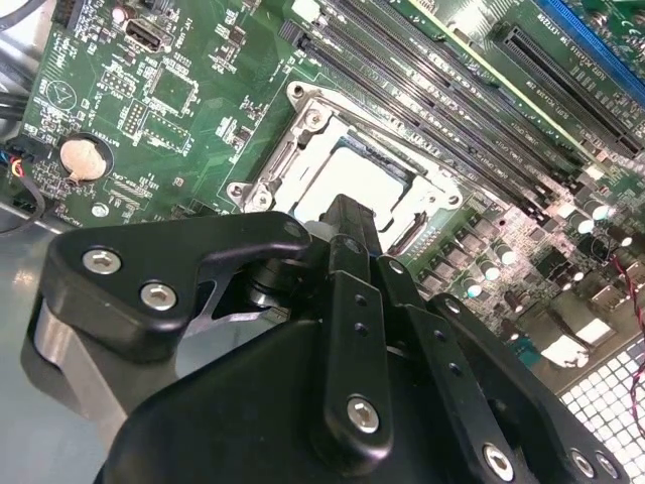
- camera depth of the spot at pixel (454, 83): 17 centimeters.
- the spot at pixel (110, 268) distance to camera: 7 centimeters.
- the spot at pixel (497, 274)-the spot at pixel (417, 139) closer to camera: The spot at pixel (417, 139).
- the spot at pixel (403, 141) / the spot at pixel (454, 83) distance: 3 centimeters.
- direct distance the spot at pixel (130, 133)–the spot at pixel (497, 274): 20 centimeters.
- range to the spot at pixel (403, 141): 19 centimeters.
- viewer distance to the spot at pixel (130, 133): 18 centimeters.
- range the spot at pixel (417, 139) to the spot at pixel (250, 169): 8 centimeters.
